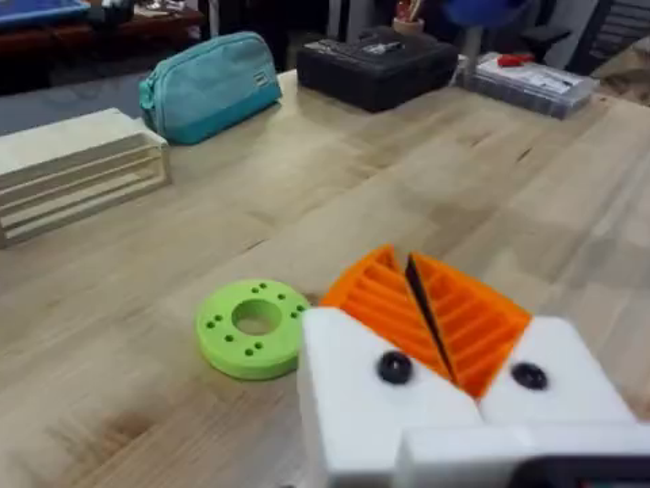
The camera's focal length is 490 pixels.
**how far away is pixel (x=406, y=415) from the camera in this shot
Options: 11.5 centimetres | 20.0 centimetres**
11.5 centimetres

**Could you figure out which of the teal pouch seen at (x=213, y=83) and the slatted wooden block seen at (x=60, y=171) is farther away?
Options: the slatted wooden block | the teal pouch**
the teal pouch

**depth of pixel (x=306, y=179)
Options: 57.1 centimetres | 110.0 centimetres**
57.1 centimetres

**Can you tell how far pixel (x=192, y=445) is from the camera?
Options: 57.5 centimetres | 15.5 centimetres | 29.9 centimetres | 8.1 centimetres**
29.9 centimetres

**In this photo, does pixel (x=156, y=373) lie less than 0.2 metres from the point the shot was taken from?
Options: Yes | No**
No

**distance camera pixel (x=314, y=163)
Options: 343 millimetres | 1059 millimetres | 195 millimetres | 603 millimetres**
603 millimetres

